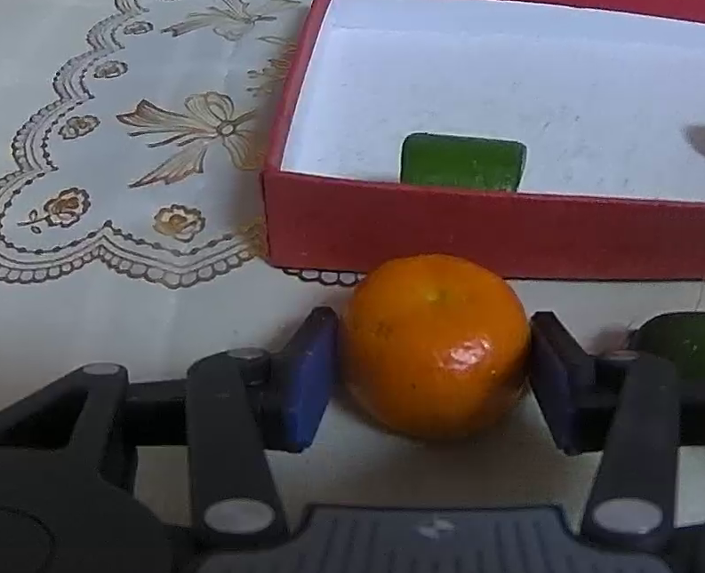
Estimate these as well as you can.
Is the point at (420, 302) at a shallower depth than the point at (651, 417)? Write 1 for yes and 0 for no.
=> 0
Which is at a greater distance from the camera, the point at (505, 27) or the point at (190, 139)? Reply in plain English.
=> Between the point at (505, 27) and the point at (190, 139), the object deeper in the scene is the point at (505, 27).
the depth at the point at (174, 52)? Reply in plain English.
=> From where the picture was taken, the point at (174, 52) is about 11.9 inches away.
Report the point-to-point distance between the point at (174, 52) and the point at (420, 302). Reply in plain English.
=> The point at (174, 52) and the point at (420, 302) are 8.9 inches apart.
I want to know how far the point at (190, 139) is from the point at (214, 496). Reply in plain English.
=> The point at (190, 139) and the point at (214, 496) sit about 7.9 inches from each other.
